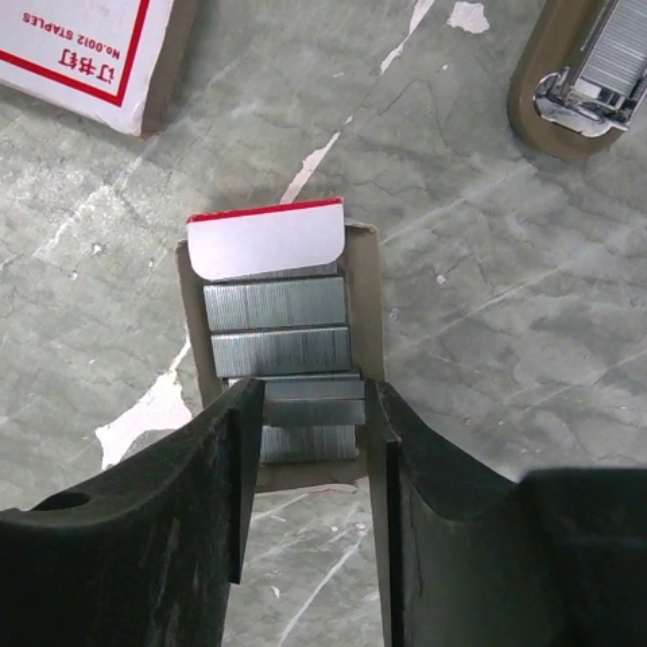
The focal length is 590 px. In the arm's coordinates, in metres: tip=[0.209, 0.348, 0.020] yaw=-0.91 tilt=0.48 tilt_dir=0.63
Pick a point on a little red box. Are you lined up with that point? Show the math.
Little red box: pixel (88, 53)
Where the gripper would land: (312, 393)
Gap right in the image ≈ -0.042 m
Gap up in the image ≈ 0.080 m
Image right, in the arm's axes = (cos(yaw), sin(yaw)) = (cos(-0.91), sin(-0.91)) = (0.614, -0.790)
Image up, in the arm's axes = (-sin(yaw), cos(yaw)) = (0.790, 0.614)
Move = gap right * image right + gap up * image up = -0.042 * (0.614, -0.790) + 0.080 * (0.790, 0.614) = (0.037, 0.082) m
Goal = tip + move = (0.209, 0.348) + (0.037, 0.082) = (0.246, 0.430) m
Length of the move = sqrt(0.037^2 + 0.082^2) = 0.090 m
Lined up (within 0.02 m)? 0.090 >= 0.02, so no
